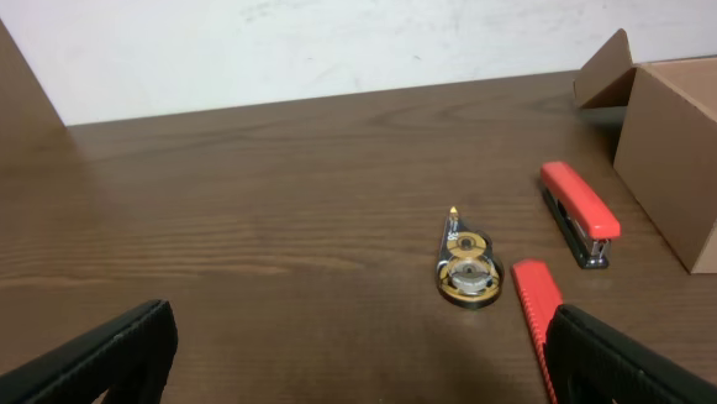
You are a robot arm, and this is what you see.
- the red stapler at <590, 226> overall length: 4 inches.
